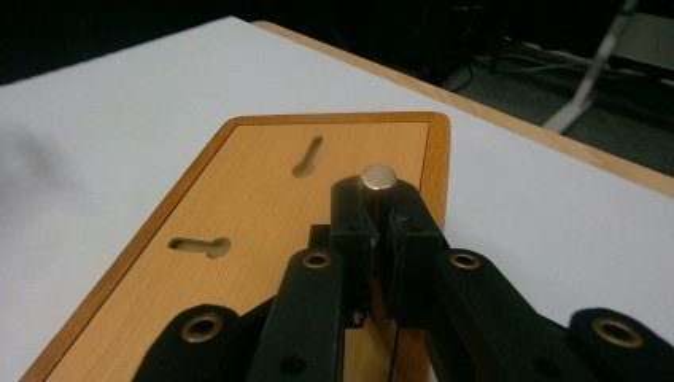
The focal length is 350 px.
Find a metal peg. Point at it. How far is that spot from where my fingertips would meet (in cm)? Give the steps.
Where the fingertips would meet: pixel (363, 210), depth: about 11.2 cm
Metal peg: pixel (379, 177), depth: about 10.1 cm
Forward = object depth - fingertip depth = 10.1 - 11.2 = -1.1 cm
Right of the fingertips: about 0.4 cm
Down from the fingertips: about -1.0 cm
Distance = sqrt(forward^2 + right^2 + down^2) = sqrt((-1.1)^2 + 0.4^2 + (-1.0)^2) = 1.5 cm
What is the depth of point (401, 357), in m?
0.075
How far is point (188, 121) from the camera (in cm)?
36.2
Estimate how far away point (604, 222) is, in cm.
25.3
